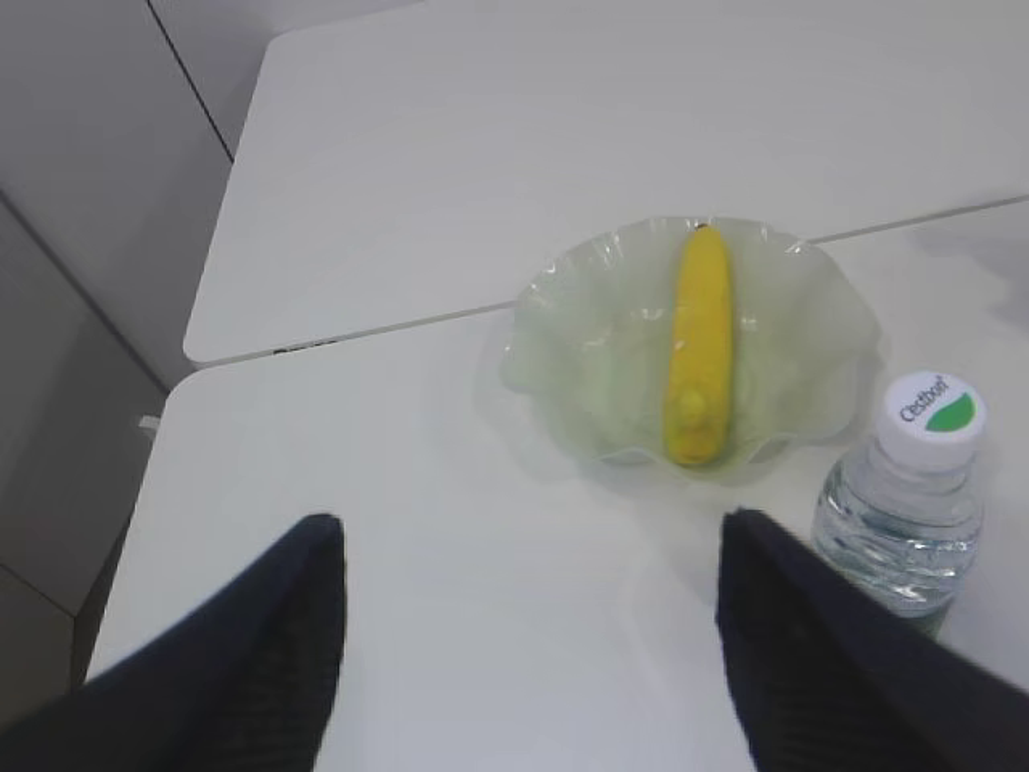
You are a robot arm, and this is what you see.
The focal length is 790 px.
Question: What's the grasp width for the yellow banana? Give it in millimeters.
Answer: 35mm

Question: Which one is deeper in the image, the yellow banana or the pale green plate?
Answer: the pale green plate

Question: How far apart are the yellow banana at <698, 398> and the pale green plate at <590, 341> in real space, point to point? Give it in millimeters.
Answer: 157mm

